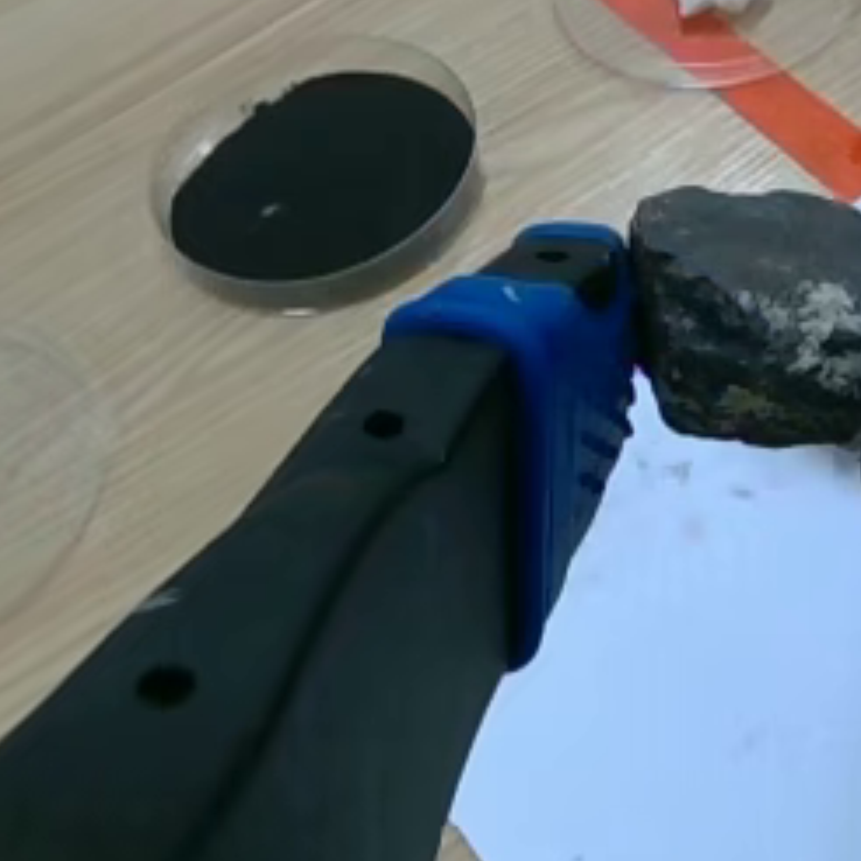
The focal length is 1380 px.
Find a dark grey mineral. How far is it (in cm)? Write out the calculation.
Position in the image: (757, 306)
Endpoints: (754, 194), (754, 442)
Size in the image = 442 − 194 = 248 px
True size ≈ 2.6 cm
Distance = focal length × true size ÷ size in the image = 1380 × 2.6 ÷ 248 = 14.5 cm
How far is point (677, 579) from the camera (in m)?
0.291
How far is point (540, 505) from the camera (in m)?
0.122
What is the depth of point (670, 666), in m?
0.280
